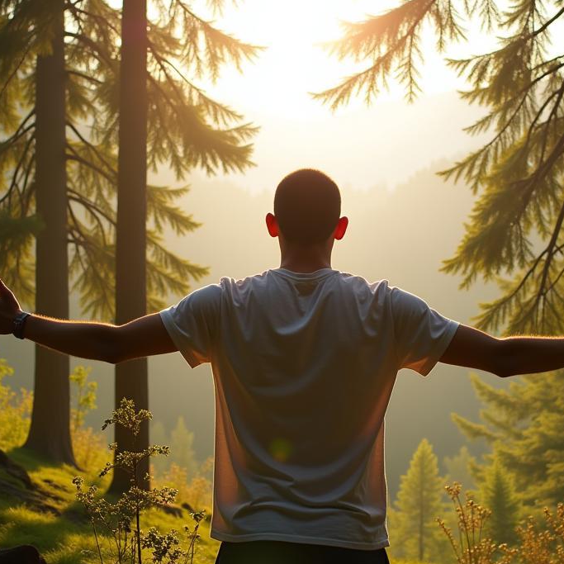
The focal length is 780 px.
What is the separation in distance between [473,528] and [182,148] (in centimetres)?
882

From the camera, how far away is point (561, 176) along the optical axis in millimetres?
10851

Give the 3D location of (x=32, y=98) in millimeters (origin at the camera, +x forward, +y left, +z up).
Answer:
(14590, 4660, 3428)

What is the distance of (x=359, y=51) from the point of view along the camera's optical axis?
889 cm

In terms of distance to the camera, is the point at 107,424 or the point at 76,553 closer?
the point at 107,424

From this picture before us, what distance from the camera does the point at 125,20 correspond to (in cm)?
1170

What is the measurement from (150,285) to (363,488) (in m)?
12.8

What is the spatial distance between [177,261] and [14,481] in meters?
6.23

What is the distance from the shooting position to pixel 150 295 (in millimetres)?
14960

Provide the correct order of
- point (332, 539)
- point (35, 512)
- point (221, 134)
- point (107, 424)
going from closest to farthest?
1. point (332, 539)
2. point (107, 424)
3. point (35, 512)
4. point (221, 134)

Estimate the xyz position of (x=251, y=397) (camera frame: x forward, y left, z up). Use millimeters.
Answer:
(2227, 87, -331)

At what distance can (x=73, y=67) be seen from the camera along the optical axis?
15.1 meters

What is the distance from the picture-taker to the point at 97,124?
14747 millimetres

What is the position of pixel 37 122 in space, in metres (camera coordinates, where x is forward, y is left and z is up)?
(13.76, 4.31, 2.81)

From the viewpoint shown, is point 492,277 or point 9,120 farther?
point 9,120

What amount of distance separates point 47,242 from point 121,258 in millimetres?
2587

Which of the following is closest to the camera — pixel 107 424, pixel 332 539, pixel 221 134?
pixel 332 539

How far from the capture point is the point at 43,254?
13521mm

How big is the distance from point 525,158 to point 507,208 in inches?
33.2

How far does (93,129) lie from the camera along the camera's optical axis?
1475cm

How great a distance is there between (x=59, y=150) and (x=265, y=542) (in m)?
12.7

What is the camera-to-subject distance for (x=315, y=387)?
2.18 meters

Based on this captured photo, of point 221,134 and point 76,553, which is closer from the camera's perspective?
point 76,553
